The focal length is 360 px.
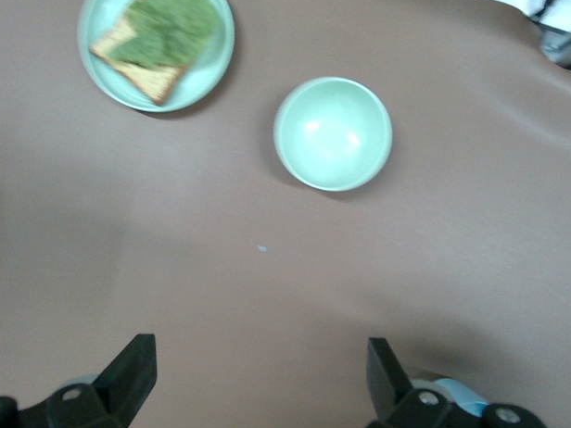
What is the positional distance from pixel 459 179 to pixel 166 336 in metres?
0.45

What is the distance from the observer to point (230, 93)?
48.7 cm

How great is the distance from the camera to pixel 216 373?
0.49m

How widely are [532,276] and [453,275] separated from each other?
0.10 metres

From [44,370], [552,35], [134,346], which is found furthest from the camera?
[44,370]

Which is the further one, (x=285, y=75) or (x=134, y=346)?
(x=285, y=75)

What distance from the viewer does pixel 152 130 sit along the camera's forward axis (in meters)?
0.49

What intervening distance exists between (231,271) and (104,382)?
0.37m

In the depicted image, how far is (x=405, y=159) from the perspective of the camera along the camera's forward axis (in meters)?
0.48

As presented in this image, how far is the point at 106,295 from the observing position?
0.49 m

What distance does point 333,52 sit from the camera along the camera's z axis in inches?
19.00

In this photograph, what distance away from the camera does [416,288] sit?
1.571 ft

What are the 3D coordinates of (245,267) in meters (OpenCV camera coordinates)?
(-0.055, 0.073, 0.487)

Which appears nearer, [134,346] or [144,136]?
[134,346]

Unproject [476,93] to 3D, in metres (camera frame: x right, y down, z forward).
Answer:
(0.254, -0.160, 0.476)

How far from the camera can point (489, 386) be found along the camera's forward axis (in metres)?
0.47

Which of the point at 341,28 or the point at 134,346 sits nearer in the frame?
the point at 134,346

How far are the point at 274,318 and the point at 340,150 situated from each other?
0.24m

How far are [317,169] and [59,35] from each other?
40.1 centimetres

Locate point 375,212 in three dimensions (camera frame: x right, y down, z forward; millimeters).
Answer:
(121, -2, 481)

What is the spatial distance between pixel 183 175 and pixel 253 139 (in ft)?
0.35

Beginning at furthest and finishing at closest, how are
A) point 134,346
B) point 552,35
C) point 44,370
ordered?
point 44,370
point 552,35
point 134,346

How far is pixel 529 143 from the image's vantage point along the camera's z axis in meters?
0.47
